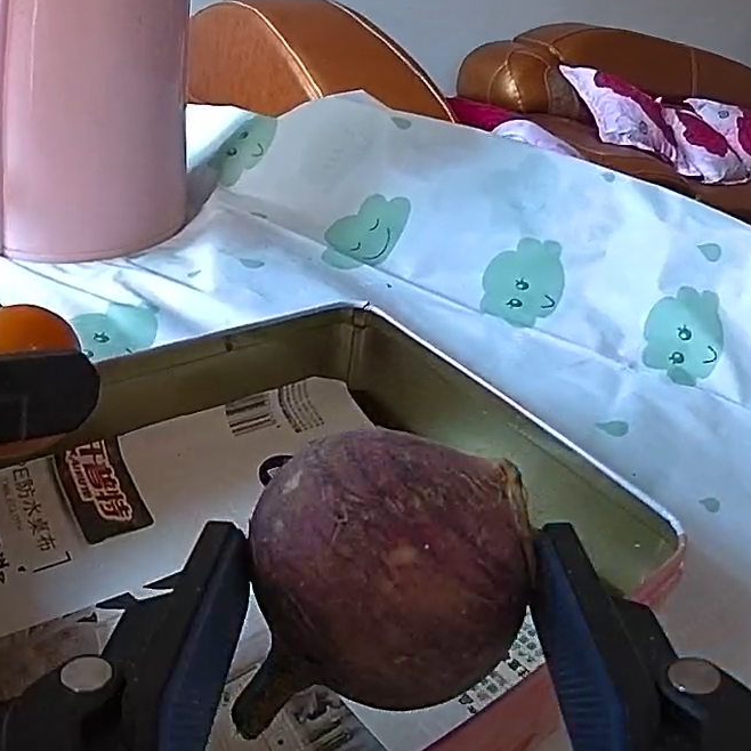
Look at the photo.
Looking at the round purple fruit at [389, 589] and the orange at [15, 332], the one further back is the orange.
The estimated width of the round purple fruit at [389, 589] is forty-four millimetres.
